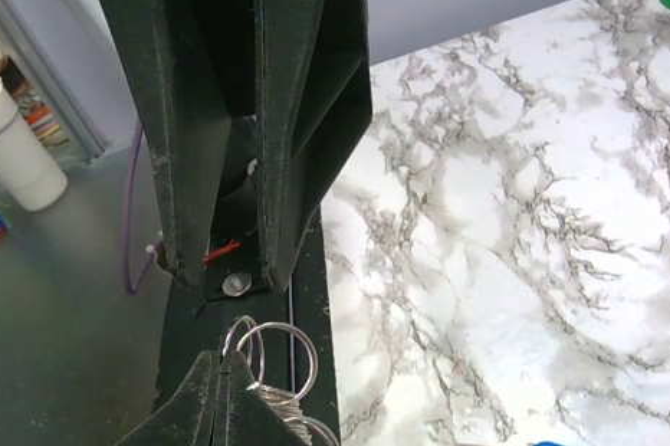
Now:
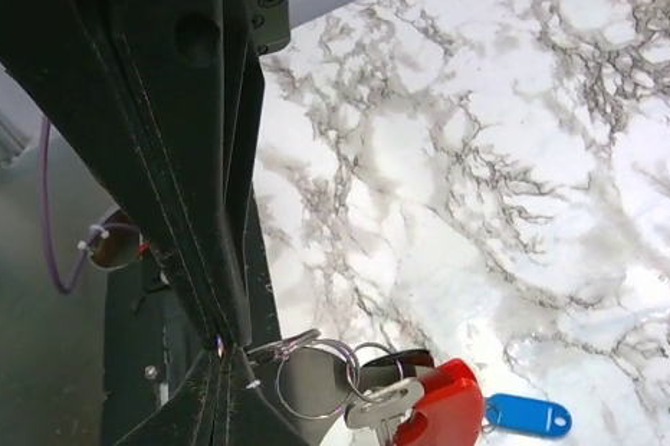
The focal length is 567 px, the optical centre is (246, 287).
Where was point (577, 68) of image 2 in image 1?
[660, 131]
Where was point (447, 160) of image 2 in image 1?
[517, 207]
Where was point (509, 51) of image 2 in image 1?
[591, 107]
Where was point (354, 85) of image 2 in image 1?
[430, 125]
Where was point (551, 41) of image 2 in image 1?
[635, 101]
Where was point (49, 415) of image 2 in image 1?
[102, 404]
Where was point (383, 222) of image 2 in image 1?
[446, 260]
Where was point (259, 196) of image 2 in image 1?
[325, 221]
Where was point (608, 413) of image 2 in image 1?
out of view
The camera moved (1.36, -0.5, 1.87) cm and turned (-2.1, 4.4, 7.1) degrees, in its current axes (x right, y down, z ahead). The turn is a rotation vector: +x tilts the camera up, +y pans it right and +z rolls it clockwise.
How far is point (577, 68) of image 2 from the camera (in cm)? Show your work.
Match in image 1: (660, 131)
Lens distortion: small
Without the rotation = (660, 131) rotated by (2.1, -4.4, -7.1) degrees = (579, 71)
Parallax in y = 71 - 68 = 3 px, too small to triangulate
Depth ≈ 48.5 cm
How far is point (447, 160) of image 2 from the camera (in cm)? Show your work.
Match in image 1: (517, 207)
Lens distortion: small
Without the rotation = (517, 207) rotated by (2.1, -4.4, -7.1) degrees = (454, 159)
Parallax in x = 454 - 447 = 7 px, too small to triangulate
Depth ≈ 48.3 cm
